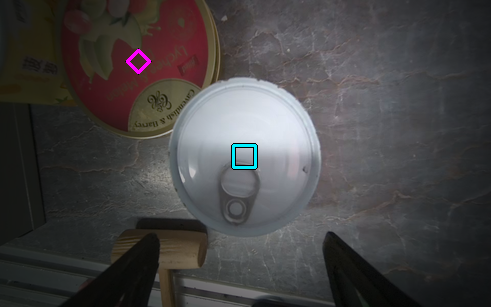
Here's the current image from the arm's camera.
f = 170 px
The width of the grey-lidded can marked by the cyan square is 76mm.
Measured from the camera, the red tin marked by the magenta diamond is 103mm away.
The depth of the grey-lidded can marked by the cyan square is 87mm.
